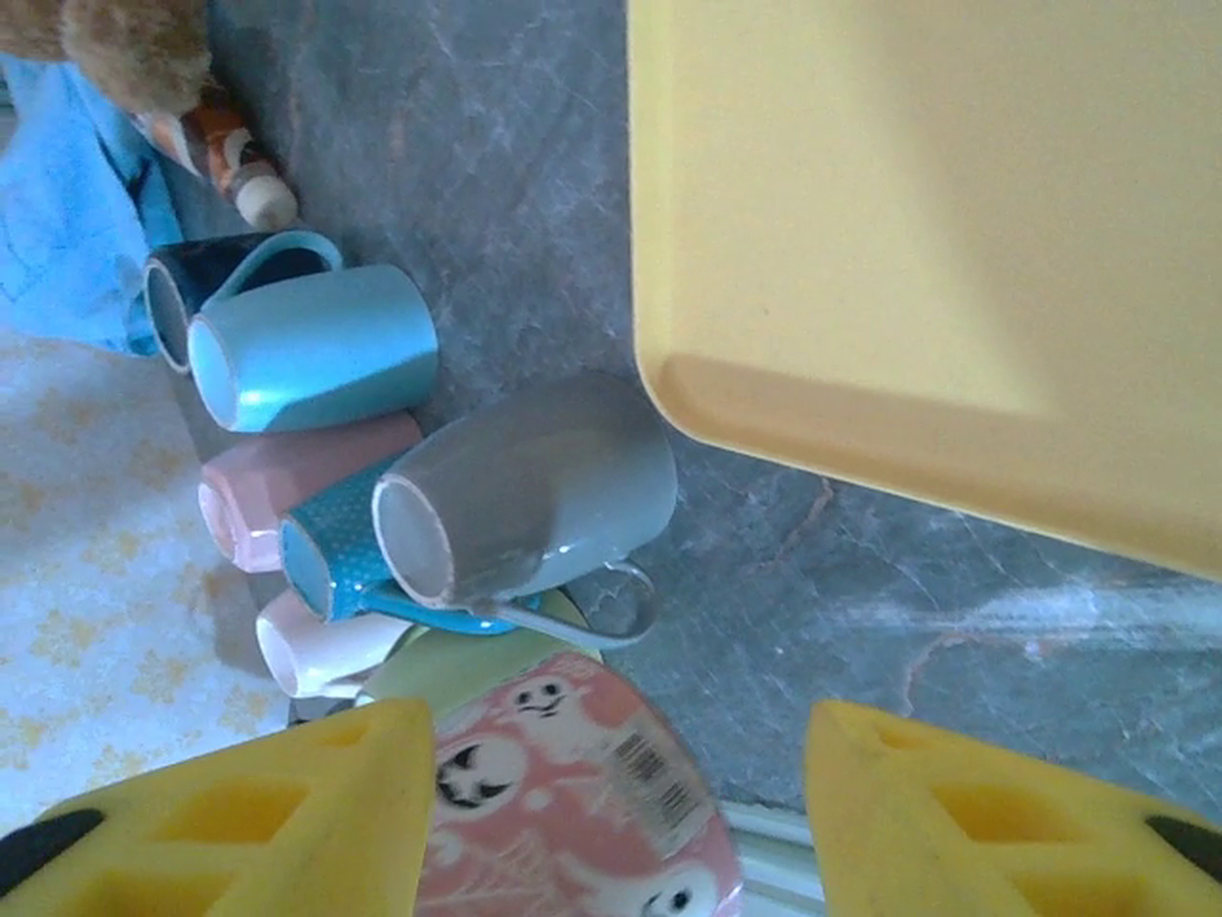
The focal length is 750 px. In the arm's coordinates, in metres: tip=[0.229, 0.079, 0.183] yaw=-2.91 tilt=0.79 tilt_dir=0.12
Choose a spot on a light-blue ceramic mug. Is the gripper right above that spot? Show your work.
Light-blue ceramic mug: pixel (337, 572)
Spot straight below the gripper: (1051, 422)
Error right in the picture ~ -0.243 m
Error up in the picture ~ -0.106 m
Picture right, in the arm's axes = (cos(yaw), sin(yaw)) = (cos(-2.91), sin(-2.91)) = (-0.973, -0.230)
Picture up, in the arm's axes = (-sin(yaw), cos(yaw)) = (0.230, -0.973)
Move = error right * picture right + error up * picture up = -0.243 * (-0.973, -0.230) + (-0.106) * (0.230, -0.973) = (0.212, 0.159) m
Target = tip + move = (0.229, 0.079) + (0.212, 0.159) = (0.441, 0.238) m
Length of the move = sqrt(0.212**2 + 0.159**2) = 0.265 m
Lined up (within 0.02 m)? 0.265 >= 0.02, so no
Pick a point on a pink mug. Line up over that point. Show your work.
Pink mug: pixel (264, 476)
Spot straight below the gripper: (1051, 422)
Error right in the picture ~ -0.330 m
Error up in the picture ~ -0.088 m
Picture right, in the arm's axes = (cos(yaw), sin(yaw)) = (cos(-2.91), sin(-2.91)) = (-0.973, -0.230)
Picture up, in the arm's axes = (-sin(yaw), cos(yaw)) = (0.230, -0.973)
Move = error right * picture right + error up * picture up = -0.330 * (-0.973, -0.230) + (-0.088) * (0.230, -0.973) = (0.301, 0.162) m
Target = tip + move = (0.229, 0.079) + (0.301, 0.162) = (0.530, 0.241) m
Length of the move = sqrt(0.301**2 + 0.162**2) = 0.342 m
Lined up before moving (within 0.02 m)? 0.342 >= 0.02, so no
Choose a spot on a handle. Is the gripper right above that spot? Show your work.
Handle: pixel (291, 239)
Spot straight below the gripper: (1051, 422)
Error right in the picture ~ -0.389 m
Error up in the picture ~ 0.024 m
Picture right, in the arm's axes = (cos(yaw), sin(yaw)) = (cos(-2.91), sin(-2.91)) = (-0.973, -0.230)
Picture up, in the arm's axes = (-sin(yaw), cos(yaw)) = (0.230, -0.973)
Move = error right * picture right + error up * picture up = -0.389 * (-0.973, -0.230) + 0.024 * (0.230, -0.973) = (0.384, 0.066) m
Target = tip + move = (0.229, 0.079) + (0.384, 0.066) = (0.613, 0.145) m
Length of the move = sqrt(0.384**2 + 0.066**2) = 0.390 m
Lined up (within 0.02 m)? 0.390 >= 0.02, so no
